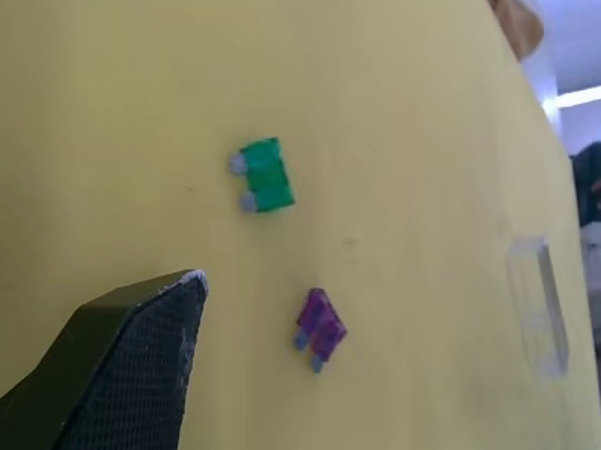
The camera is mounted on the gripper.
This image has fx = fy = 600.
Query: Distance from camera: which is greater, the spot at (320, 354) or the spot at (365, 264)?
Result: The spot at (365, 264)
Query: I'd like to know how much farther the spot at (357, 223) is than the spot at (222, 203) from where the camera is.
Result: ~6.2 cm
Query: In this picture, how far from the camera is the spot at (222, 166)?
Result: ~15.6 cm
Query: Estimate how far from the lens the spot at (181, 178) is.
Result: ~14.2 cm
